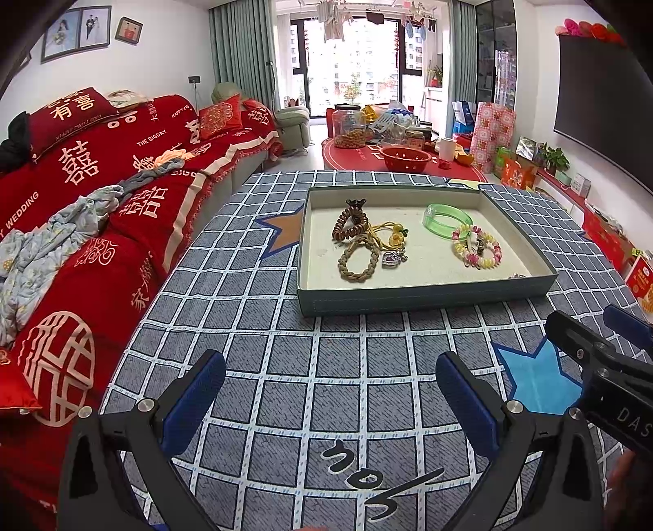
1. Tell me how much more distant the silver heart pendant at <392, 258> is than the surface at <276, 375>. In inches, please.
3.2in.
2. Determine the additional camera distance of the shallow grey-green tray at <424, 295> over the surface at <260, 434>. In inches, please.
2.3in.
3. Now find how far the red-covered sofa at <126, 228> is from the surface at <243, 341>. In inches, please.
31.4in.
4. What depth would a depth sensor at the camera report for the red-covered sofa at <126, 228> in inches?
25.5in.
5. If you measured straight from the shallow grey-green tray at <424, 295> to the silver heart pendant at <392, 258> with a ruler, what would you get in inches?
2.8in.
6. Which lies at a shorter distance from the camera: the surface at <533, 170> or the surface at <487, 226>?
The surface at <487, 226>.
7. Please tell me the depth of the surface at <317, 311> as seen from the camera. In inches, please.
8.6in.
